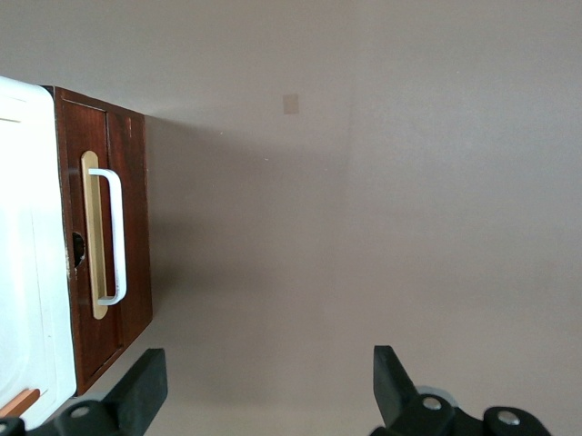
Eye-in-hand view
(1) Is the white handle at (115, 234) less than 70 cm out from the lens? Reply YES or NO.
Solution: YES
(2) I want to know how far the white handle at (115, 234) is from the spot at pixel (347, 25).
Solution: 44.3 cm
(3) Any idea how far the spot at pixel (85, 405) is from the spot at pixel (456, 233)?
Solution: 57.7 cm
(4) How far is the spot at pixel (347, 25) from where the picture was taken?
Solution: 52.6 cm
(5) Work out how much farther the spot at pixel (227, 186) lies from the camera than the spot at pixel (3, 288) does.
Solution: 26.7 cm
(6) Is the spot at pixel (456, 233) more remote from the camera than the spot at pixel (85, 405)? Reply YES or NO.
Solution: YES
(7) What's the depth to the spot at pixel (274, 132)?
Solution: 55.4 cm
(8) Would the spot at pixel (77, 41) be more than 80 cm from the camera in this shot? Reply YES or NO.
Solution: NO
